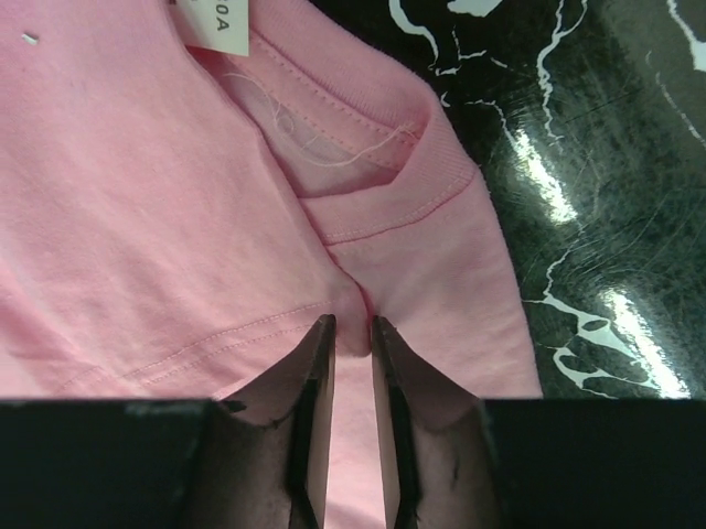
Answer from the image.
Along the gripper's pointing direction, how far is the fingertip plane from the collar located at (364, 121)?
2.1 cm

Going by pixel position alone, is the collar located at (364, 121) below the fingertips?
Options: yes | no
no

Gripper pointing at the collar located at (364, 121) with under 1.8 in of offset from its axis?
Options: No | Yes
No

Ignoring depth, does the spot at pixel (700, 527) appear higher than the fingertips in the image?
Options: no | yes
no

